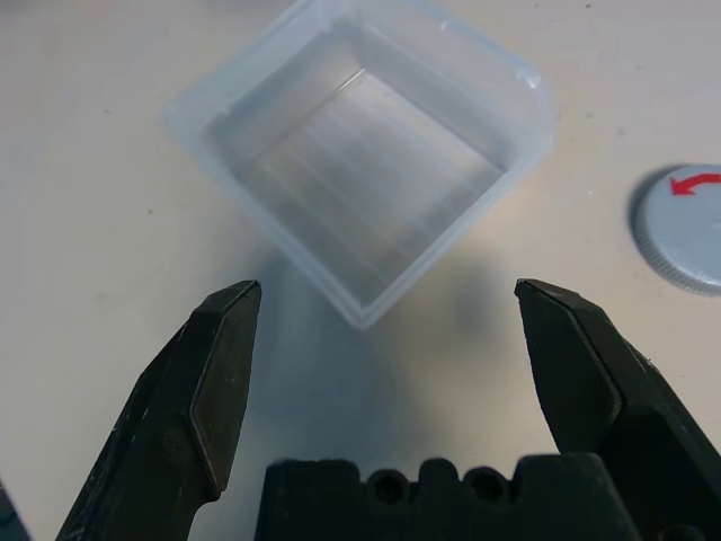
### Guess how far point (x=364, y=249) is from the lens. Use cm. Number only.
17.4

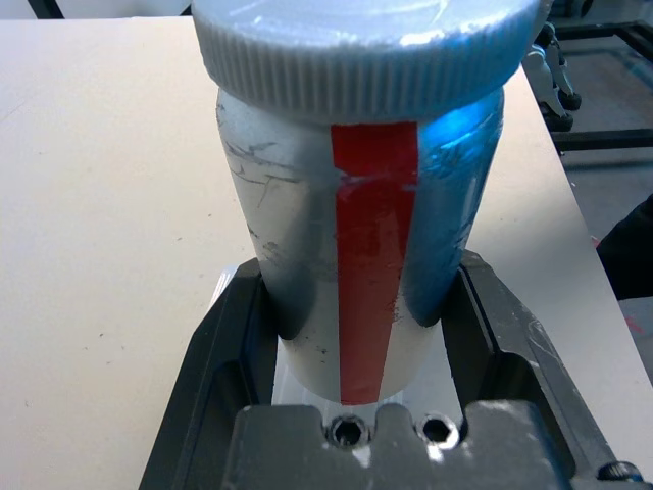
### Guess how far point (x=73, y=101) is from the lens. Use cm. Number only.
44.9

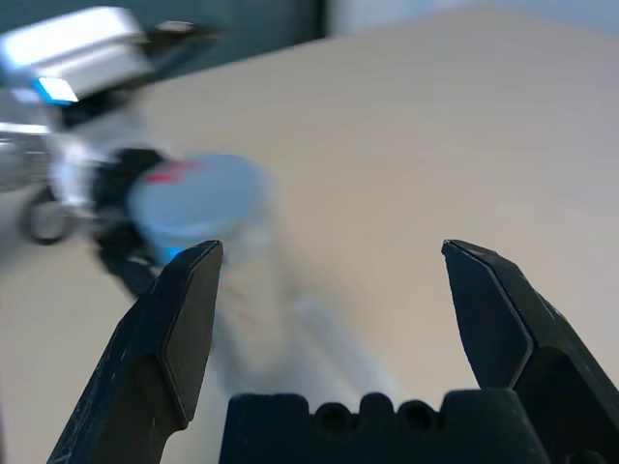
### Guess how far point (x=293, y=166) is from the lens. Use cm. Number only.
49.0

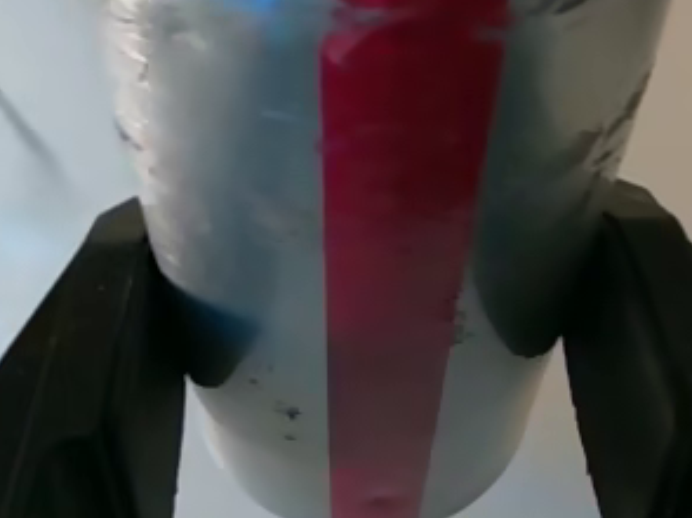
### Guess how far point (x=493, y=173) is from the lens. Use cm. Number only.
7.7

